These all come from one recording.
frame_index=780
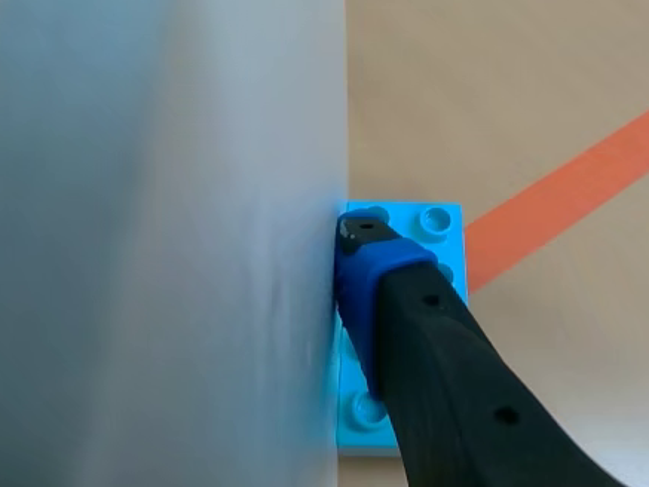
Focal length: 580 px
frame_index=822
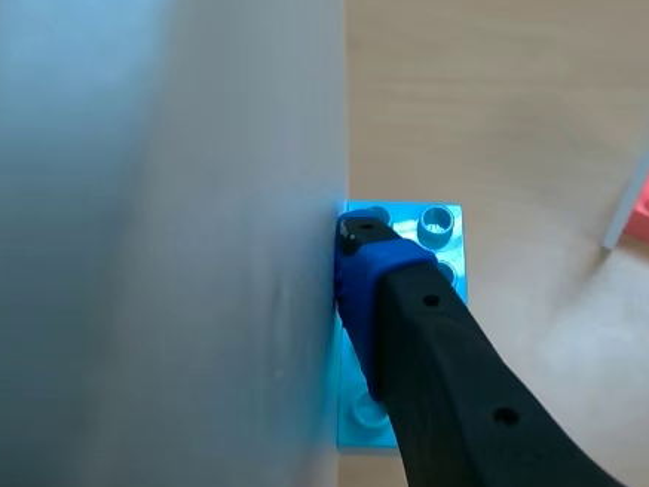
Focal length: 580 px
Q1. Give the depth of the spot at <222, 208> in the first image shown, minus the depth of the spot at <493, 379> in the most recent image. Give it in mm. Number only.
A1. 106

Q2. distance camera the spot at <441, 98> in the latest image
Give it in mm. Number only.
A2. 333

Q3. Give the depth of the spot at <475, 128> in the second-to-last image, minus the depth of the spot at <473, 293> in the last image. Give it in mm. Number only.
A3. -51

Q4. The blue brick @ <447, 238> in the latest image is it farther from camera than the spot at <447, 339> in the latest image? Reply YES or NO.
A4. YES

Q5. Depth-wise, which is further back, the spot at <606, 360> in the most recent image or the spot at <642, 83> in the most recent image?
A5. spot at <642, 83> in the most recent image

